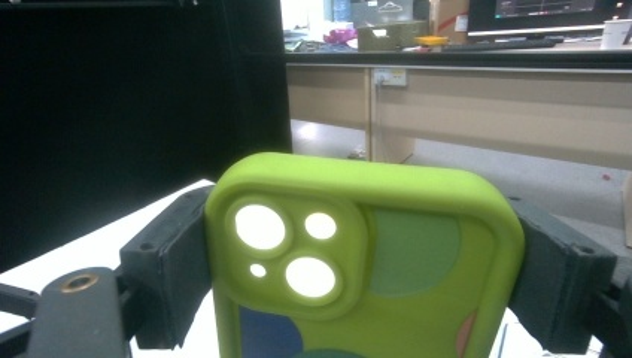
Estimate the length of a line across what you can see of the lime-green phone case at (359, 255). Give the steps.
Actual size ≈ 7.7 cm
Edge pixels: (209, 255), (520, 255)
Apparent size = 520 − 209 = 311 px
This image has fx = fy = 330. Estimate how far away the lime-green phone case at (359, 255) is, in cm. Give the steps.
Depth = focal length × actual size / apparent size = 330 × 7.7 / 311 = 8.2 cm
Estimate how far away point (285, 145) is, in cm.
157.0
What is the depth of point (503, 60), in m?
0.900
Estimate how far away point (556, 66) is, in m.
0.861
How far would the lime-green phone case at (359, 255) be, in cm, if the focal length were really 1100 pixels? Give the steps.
Depth = focal length × actual size / apparent size = 1100 × 7.7 / 311 = 27.2 cm
